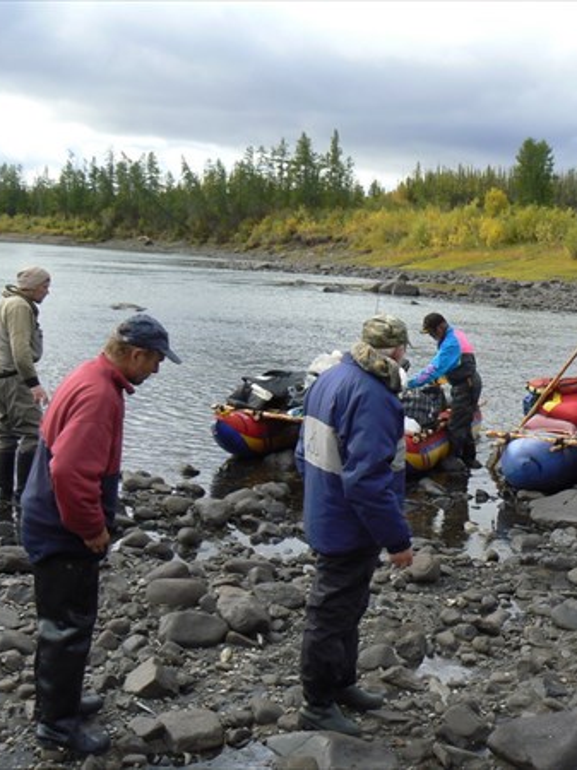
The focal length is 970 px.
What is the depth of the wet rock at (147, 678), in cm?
594.1
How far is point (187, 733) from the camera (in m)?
5.398
